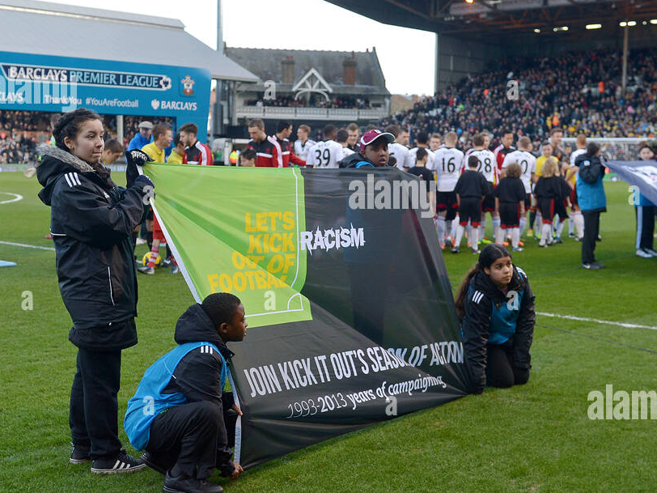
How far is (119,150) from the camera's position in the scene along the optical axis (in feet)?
32.1

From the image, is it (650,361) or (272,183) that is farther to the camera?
(650,361)

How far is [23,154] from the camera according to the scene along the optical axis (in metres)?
41.9

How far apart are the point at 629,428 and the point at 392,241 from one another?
78.0 inches

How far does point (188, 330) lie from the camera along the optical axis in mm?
4125

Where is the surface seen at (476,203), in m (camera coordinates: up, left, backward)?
(0.72, -2.48, -13.10)

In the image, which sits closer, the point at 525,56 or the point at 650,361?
the point at 650,361

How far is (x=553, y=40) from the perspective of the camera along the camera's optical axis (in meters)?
49.9

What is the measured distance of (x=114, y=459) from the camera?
4382mm

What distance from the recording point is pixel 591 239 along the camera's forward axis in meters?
11.4

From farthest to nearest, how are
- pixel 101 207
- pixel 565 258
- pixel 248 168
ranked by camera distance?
1. pixel 565 258
2. pixel 248 168
3. pixel 101 207

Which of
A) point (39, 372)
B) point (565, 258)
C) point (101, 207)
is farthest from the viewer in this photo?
point (565, 258)

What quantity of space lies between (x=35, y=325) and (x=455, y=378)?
4309mm

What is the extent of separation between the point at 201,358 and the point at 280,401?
71cm

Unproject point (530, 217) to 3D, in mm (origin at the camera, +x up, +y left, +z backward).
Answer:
(630, -4369, -16882)

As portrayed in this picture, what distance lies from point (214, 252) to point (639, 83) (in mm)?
42484

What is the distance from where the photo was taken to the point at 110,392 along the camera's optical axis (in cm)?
434

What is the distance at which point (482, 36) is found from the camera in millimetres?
49917

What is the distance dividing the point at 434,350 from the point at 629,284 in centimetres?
560

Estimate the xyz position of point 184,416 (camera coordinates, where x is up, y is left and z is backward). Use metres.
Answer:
(-0.84, 0.71, -4.00)

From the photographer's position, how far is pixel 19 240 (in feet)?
48.1

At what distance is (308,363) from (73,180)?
5.65 ft

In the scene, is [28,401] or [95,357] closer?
[95,357]
